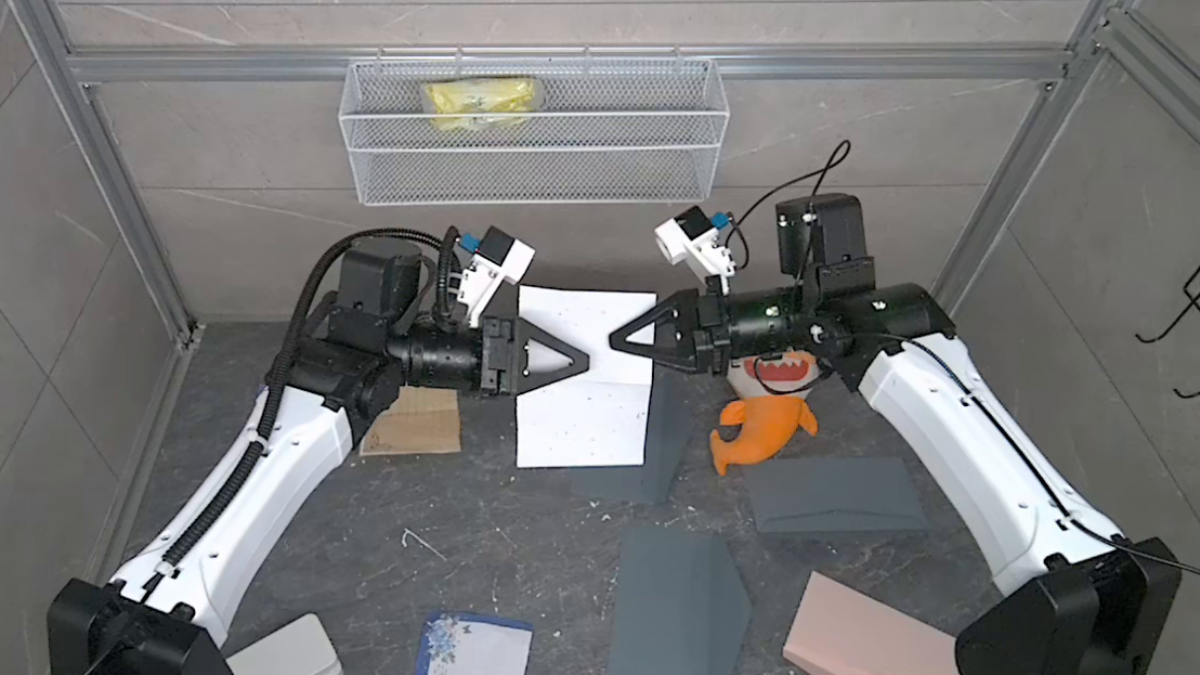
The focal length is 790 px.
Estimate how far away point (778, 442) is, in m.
1.045
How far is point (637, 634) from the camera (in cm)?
90.6
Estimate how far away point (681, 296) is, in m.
0.685
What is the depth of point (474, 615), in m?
0.925
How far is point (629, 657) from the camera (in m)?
0.895
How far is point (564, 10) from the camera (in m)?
0.900
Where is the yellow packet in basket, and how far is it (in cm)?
(492, 106), 85.5 cm
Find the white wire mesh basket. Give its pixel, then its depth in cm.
(472, 130), 90.7 cm
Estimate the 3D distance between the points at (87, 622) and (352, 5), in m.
0.726
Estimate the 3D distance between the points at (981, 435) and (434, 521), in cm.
65.3
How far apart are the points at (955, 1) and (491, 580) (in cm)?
86.1
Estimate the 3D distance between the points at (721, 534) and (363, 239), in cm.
60.0
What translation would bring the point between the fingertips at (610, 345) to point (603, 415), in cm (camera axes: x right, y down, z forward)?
-0.5, 6.4, 0.9
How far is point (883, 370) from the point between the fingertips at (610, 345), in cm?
23.2
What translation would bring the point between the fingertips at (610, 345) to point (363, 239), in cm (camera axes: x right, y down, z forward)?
-21.1, -8.3, -6.1
